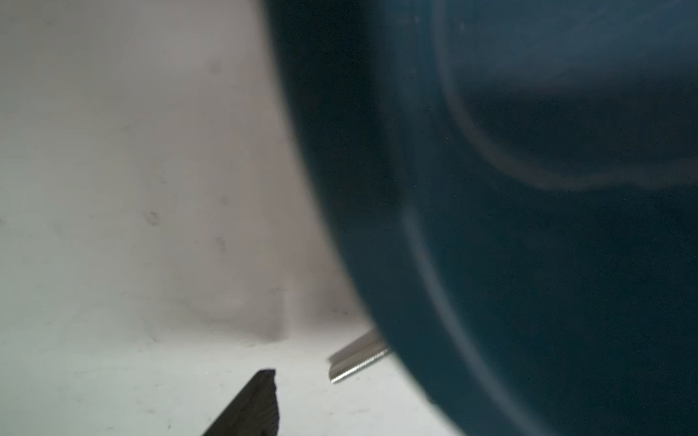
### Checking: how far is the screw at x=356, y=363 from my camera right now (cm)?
11.4 cm

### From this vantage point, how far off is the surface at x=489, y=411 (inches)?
3.4 in

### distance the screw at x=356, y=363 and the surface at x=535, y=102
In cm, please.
9.2 cm

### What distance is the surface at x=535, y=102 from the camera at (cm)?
7.2 cm

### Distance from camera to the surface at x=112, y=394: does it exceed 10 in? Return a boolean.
False

